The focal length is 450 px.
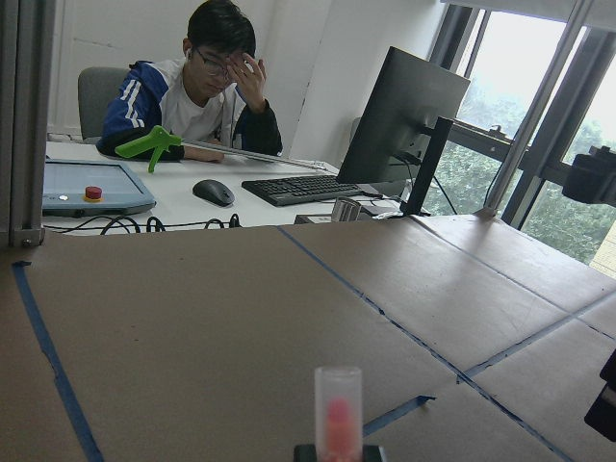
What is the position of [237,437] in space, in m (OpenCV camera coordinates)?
(-0.059, 0.168, 0.368)

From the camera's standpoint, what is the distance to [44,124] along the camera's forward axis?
46.5 cm

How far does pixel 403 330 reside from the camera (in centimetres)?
60.0

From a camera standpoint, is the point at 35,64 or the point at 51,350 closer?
the point at 51,350

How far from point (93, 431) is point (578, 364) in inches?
25.21

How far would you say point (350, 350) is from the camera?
0.522 meters

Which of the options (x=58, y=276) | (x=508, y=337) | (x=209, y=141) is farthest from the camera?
(x=209, y=141)

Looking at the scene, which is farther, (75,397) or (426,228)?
(426,228)

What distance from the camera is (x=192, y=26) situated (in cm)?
117.9

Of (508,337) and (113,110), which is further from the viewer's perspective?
(113,110)

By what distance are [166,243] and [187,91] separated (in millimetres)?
870

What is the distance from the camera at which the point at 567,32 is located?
1096 millimetres

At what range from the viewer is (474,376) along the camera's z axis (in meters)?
0.546

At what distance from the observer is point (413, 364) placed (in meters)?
0.533

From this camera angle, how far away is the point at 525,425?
487 millimetres

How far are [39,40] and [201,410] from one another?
1.244ft

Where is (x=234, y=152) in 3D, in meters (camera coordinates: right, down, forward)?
(-0.217, -0.237, 1.309)

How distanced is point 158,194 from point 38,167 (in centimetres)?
54.7

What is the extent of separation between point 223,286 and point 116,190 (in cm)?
47.2

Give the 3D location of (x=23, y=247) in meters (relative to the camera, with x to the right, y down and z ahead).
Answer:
(-0.325, 0.016, 0.509)

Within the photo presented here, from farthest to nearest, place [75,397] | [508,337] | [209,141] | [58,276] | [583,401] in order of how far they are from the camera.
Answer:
[209,141] → [508,337] → [583,401] → [58,276] → [75,397]

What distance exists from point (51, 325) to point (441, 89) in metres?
1.055

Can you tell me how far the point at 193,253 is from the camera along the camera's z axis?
2.045ft
